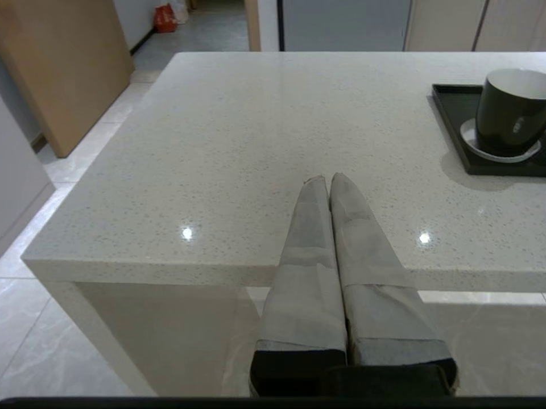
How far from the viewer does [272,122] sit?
588mm

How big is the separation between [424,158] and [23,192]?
1578mm

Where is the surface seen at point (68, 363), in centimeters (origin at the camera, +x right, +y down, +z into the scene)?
(-60.4, 47.1, 111.7)

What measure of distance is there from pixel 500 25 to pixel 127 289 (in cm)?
206.8

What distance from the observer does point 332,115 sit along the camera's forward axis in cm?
60.2

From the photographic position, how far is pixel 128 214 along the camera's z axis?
43.0 centimetres

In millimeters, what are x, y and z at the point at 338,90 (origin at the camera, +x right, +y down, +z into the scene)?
(120, -209, 670)

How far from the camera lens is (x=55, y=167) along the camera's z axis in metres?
1.895

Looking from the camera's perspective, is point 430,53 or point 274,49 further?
point 274,49

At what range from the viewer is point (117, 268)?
0.385m

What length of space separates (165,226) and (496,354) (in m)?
1.101

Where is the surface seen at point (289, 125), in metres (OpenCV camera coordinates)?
(0.027, -0.124, 0.581)

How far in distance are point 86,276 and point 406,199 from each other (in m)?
0.369

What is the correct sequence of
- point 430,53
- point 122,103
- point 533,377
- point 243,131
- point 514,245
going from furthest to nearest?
point 122,103 → point 533,377 → point 430,53 → point 243,131 → point 514,245

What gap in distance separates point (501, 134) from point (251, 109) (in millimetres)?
374

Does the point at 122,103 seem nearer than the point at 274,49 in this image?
No

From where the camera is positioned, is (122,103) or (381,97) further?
(122,103)

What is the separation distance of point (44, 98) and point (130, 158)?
157.9 centimetres

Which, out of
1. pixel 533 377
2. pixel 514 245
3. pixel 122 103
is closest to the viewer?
pixel 514 245

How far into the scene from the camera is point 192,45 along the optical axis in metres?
3.288

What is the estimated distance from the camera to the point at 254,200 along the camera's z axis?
17.56 inches

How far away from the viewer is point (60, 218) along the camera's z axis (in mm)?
429

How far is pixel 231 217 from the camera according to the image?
424mm
